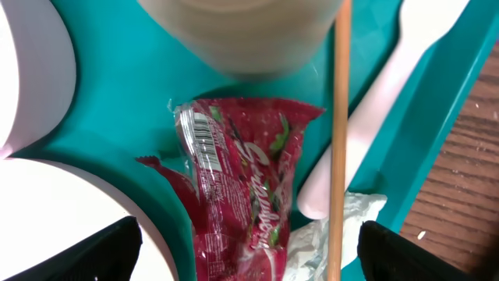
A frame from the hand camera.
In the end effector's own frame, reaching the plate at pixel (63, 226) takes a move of 126 mm to the left, 54 mm down and 56 mm forward.
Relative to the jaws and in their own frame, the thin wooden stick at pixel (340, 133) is 46 mm to the right, 20 mm up and 44 mm forward.
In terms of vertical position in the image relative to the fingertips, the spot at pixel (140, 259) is further down.
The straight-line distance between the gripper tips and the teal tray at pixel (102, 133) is 113 mm.
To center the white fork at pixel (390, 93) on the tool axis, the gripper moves 69 mm to the right and 39 mm up.
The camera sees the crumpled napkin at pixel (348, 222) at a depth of 141 mm.
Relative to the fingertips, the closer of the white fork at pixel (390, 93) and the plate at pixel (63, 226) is the white fork.
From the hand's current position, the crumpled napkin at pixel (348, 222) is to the right.
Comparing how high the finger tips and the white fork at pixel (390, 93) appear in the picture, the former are lower.
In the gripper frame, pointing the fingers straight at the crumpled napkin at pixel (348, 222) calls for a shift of 55 mm to the right and 31 mm down.
